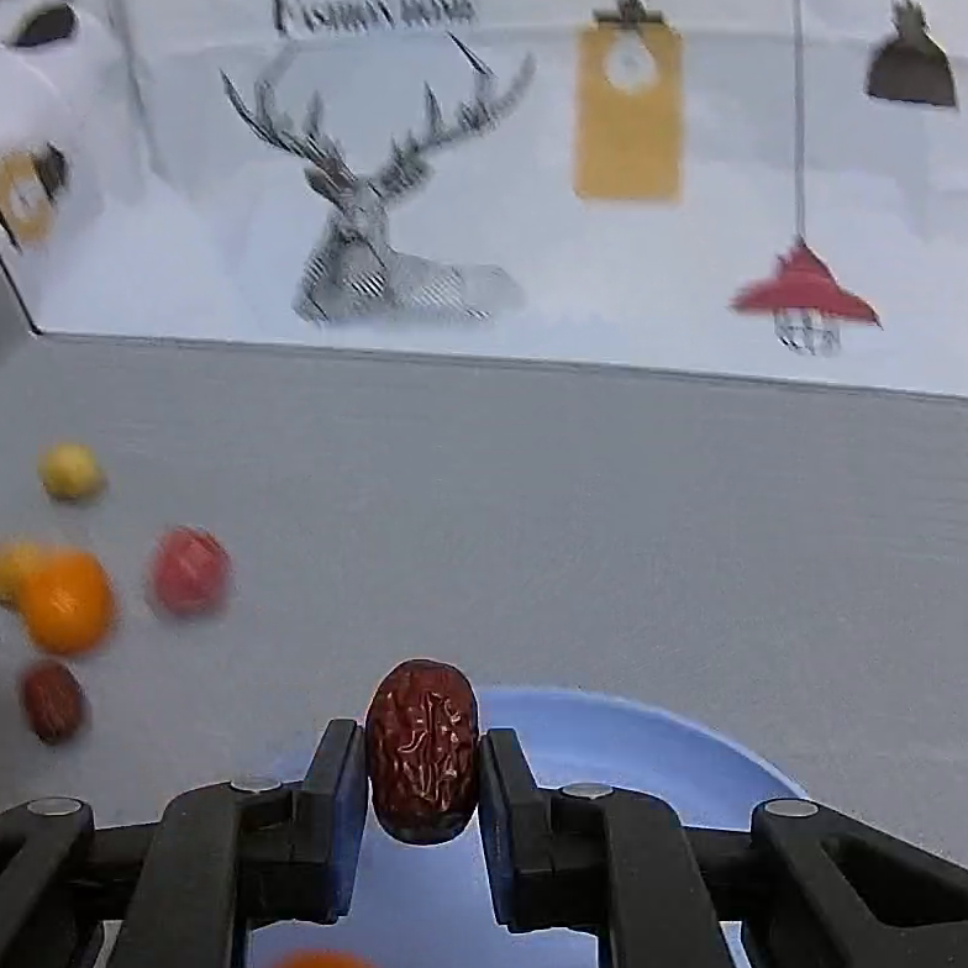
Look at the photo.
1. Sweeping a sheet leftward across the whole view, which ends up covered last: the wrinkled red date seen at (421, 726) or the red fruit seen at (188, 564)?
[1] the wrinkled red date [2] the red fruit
[2] the red fruit
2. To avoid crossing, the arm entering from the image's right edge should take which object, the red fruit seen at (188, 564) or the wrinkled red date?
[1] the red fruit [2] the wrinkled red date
[2] the wrinkled red date
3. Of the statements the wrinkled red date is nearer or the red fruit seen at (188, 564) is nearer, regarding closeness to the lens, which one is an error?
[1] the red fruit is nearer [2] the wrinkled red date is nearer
[1] the red fruit is nearer
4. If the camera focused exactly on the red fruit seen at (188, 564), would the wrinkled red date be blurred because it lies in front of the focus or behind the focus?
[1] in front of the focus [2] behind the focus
[1] in front of the focus
